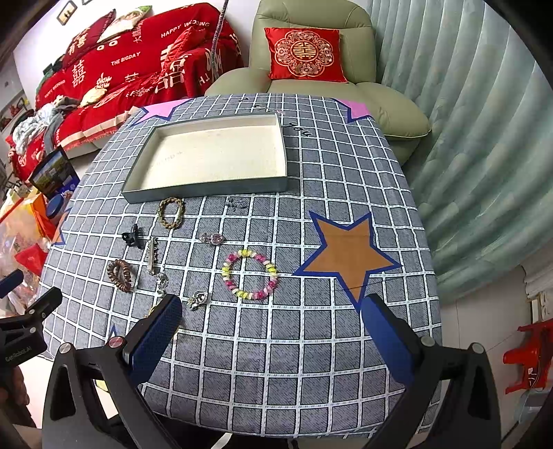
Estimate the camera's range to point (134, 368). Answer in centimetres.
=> It's about 5.7 centimetres away.
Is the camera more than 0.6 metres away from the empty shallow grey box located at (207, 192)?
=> no
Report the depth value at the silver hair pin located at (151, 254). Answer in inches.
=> Roughly 11.1 inches.
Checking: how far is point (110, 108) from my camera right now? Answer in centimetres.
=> Depth: 84.2 centimetres.
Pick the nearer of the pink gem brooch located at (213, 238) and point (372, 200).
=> That's the pink gem brooch located at (213, 238).
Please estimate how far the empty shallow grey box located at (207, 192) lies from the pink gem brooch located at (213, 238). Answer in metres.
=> That's roughly 0.083 metres.
